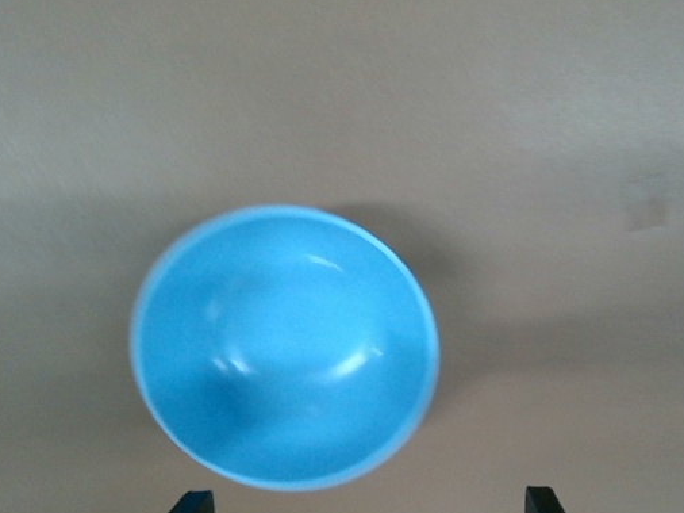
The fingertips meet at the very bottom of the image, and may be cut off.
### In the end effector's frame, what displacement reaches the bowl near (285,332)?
Left 0.053 m, up 0.035 m, forward 0.117 m.

